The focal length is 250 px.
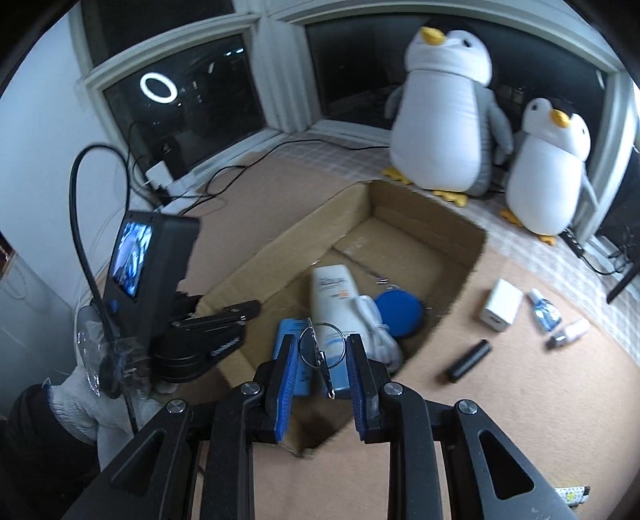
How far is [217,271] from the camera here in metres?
0.321

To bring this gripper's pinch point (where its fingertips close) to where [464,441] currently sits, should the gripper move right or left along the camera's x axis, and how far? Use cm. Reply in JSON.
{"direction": "right", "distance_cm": 4.0}

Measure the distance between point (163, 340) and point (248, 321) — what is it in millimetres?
131

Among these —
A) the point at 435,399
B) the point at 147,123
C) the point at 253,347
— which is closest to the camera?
the point at 435,399

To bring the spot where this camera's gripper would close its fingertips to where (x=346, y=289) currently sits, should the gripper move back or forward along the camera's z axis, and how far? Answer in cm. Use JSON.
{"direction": "forward", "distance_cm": 10.9}

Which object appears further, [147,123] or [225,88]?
[225,88]

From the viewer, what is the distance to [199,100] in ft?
1.363

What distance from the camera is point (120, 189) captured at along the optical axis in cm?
34.7

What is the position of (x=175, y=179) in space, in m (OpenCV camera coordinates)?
(-0.307, -0.206, 0.422)

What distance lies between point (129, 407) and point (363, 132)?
2.036 ft

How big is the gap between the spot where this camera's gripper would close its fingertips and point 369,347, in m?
0.081

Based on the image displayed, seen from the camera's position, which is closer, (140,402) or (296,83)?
(140,402)

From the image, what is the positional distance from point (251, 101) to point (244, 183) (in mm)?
286

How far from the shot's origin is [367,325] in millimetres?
210

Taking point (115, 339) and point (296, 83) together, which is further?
point (296, 83)

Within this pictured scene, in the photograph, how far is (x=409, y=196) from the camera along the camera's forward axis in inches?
10.47

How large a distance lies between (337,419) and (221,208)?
1.288 ft

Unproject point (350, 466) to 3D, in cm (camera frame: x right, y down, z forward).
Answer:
(2.5, 16.0, 16.4)

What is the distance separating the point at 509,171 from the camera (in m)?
0.273

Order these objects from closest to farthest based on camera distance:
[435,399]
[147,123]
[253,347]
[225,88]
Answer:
[435,399], [253,347], [147,123], [225,88]

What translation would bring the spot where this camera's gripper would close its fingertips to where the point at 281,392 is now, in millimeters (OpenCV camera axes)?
(-15, 3, -52)

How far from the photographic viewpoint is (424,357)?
21.1cm

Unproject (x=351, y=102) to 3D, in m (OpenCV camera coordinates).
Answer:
(0.073, -0.431, 0.493)

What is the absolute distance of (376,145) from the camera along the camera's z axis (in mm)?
481

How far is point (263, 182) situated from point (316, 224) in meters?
0.239

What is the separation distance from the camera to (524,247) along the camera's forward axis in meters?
0.265

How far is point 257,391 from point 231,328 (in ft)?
0.369
